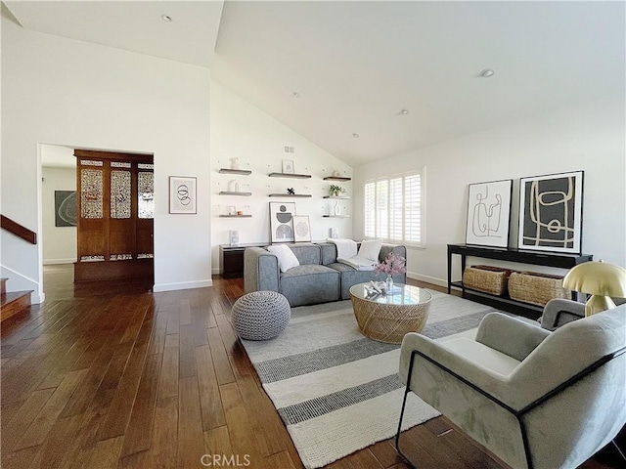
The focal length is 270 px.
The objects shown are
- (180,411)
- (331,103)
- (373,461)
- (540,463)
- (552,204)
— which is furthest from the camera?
(331,103)

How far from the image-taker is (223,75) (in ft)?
17.3

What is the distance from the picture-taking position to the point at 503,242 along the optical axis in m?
3.94

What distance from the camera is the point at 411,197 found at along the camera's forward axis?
18.1 feet

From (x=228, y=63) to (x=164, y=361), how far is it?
4.71m

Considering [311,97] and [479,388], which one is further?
[311,97]

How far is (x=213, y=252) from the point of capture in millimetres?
5910

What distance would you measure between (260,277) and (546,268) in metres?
3.80

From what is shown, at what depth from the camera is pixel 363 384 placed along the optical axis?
2.00 meters

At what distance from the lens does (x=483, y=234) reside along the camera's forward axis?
165 inches

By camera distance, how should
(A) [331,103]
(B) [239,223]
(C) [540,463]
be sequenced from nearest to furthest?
(C) [540,463]
(A) [331,103]
(B) [239,223]

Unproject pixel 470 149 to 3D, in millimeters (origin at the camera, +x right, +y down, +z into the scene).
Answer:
(2568, -1391, 4438)

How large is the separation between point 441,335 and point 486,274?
1626 mm

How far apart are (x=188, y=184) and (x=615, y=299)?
5.21 metres

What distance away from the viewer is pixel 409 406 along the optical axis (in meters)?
1.77

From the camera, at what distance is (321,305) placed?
3.79 m

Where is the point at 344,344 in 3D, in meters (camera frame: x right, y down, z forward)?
(0.30, 1.05, 2.62)

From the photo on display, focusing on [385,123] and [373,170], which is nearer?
[385,123]

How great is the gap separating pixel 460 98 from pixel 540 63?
930 mm

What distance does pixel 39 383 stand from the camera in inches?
78.0

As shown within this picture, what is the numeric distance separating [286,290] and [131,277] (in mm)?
3728

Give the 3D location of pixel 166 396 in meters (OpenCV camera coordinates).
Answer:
(-1.00, 1.11, 1.87)

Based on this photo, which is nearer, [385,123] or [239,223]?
[385,123]
